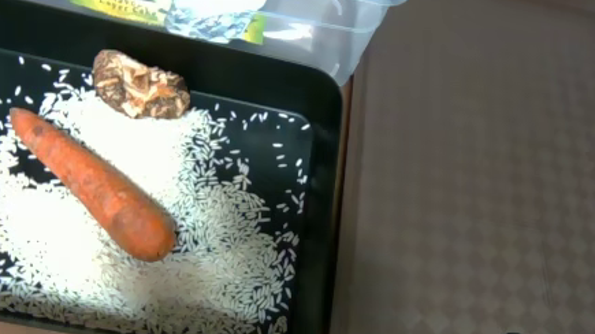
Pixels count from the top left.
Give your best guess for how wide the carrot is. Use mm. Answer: 25
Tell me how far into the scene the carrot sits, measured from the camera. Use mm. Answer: 235
